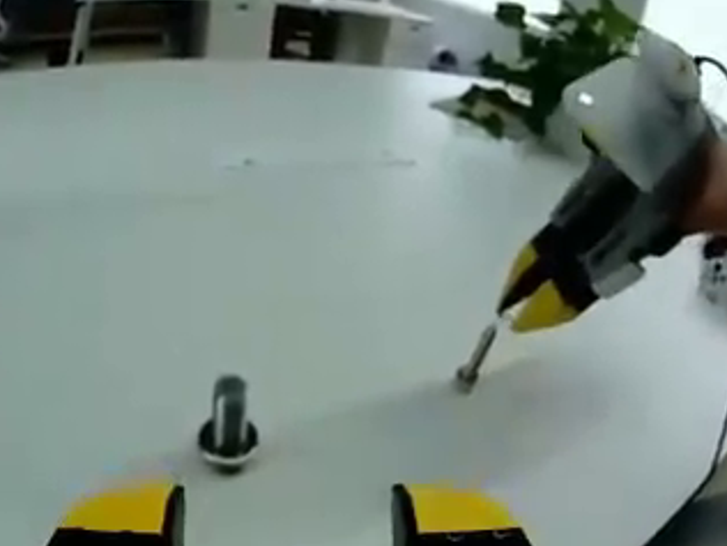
between the spot at <139, 378> and the spot at <486, 270> which is further from camera
Format: JSON
=> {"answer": "spot at <486, 270>"}
what is distance between the spot at <468, 224> and the spot at <364, 461>
(Unit: inches) Format: JSON
=> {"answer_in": 14.5}
How far from the camera would you say the spot at <47, 300> is in inches? Format: JSON
=> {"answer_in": 13.3}
